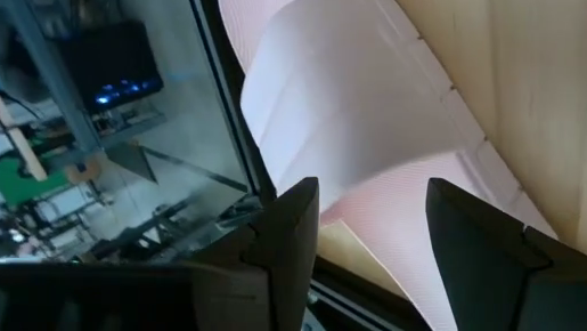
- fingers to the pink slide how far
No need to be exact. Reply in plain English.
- Right now, the pink slide is 0.03 meters from the gripper tips.
